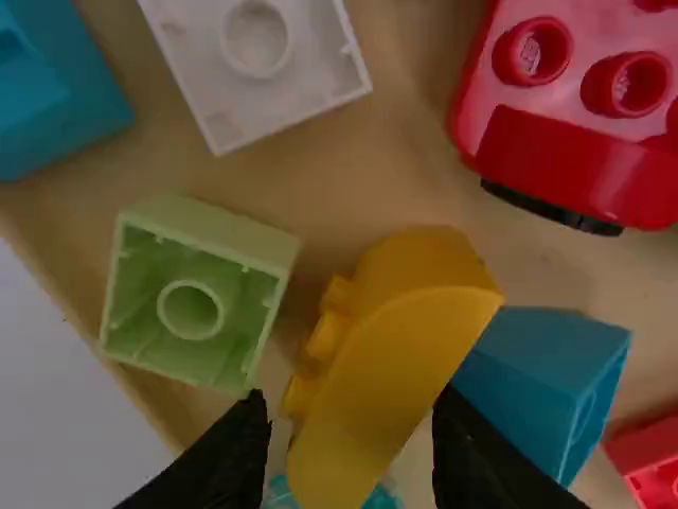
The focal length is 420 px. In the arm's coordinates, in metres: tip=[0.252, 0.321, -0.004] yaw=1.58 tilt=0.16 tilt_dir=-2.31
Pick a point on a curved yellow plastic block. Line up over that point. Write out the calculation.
Curved yellow plastic block: at (392, 393)
Going straight down, the gripper lands at: (350, 408)
Offset right in the picture ~ 0.009 m
Offset up in the picture ~ 0.015 m
Picture right, in the arm's axes = (cos(yaw), sin(yaw)) = (cos(1.58), sin(1.58)) = (-0.009, 1.000)
Picture up, in the arm's axes = (-sin(yaw), cos(yaw)) = (-1.000, -0.009)
Move = offset right * picture right + offset up * picture up = 0.009 * (-0.009, 1.000) + 0.015 * (-1.000, -0.009) = (-0.015, 0.009) m
New position = tip + move = (0.252, 0.321) + (-0.015, 0.009) = (0.237, 0.330) m
Length of the move = sqrt((-0.015)**2 + 0.009**2) = 0.017 m
Already lined up (within 0.02 m)? 0.017 < 0.02, so yes
